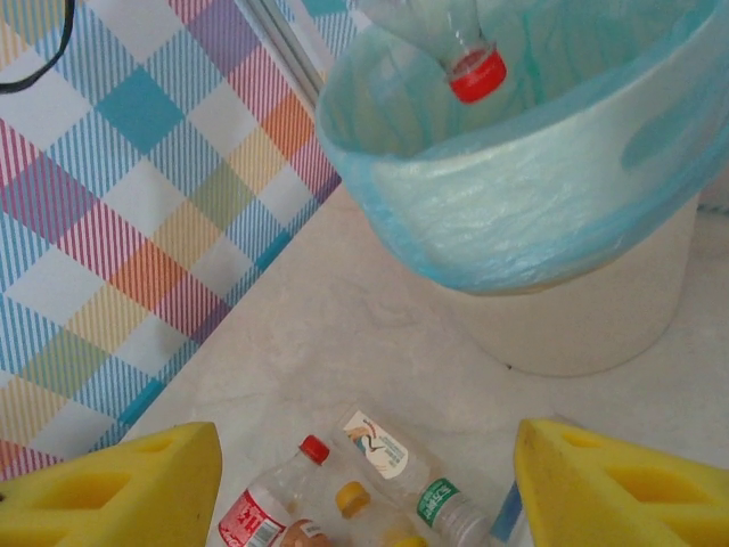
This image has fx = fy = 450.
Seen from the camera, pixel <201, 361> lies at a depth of 70.9 centimeters.
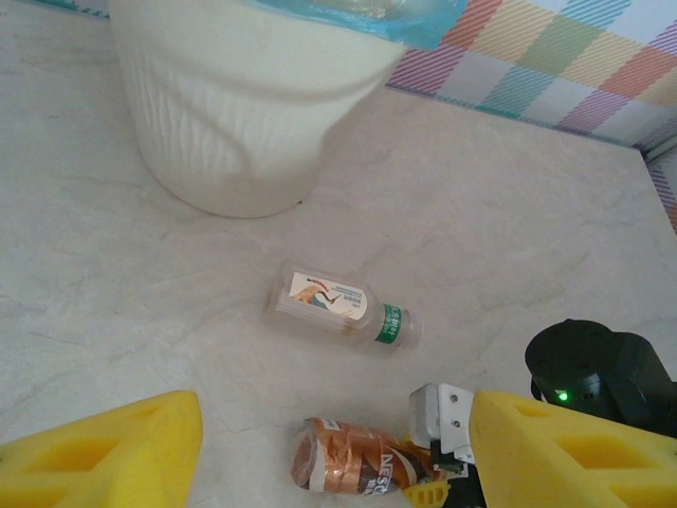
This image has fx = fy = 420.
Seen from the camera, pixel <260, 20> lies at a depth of 22.7 centimeters.
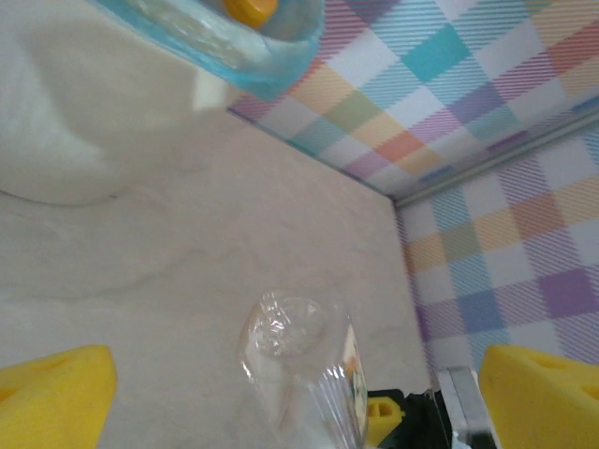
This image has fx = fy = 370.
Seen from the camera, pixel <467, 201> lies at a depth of 92.2 centimeters.
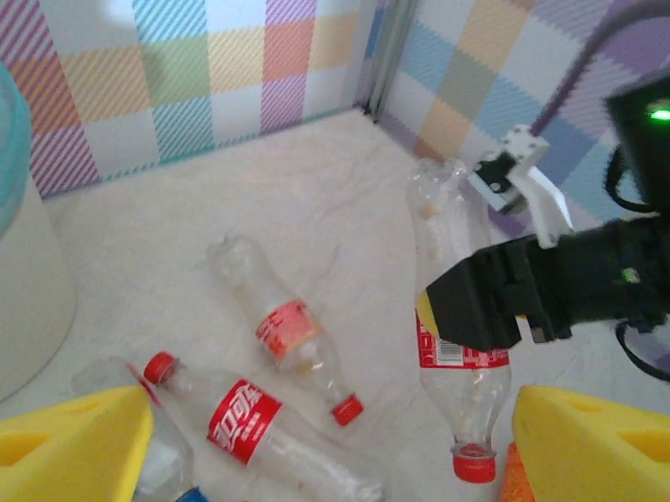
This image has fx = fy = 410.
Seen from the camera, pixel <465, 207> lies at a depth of 30.5 centimeters.
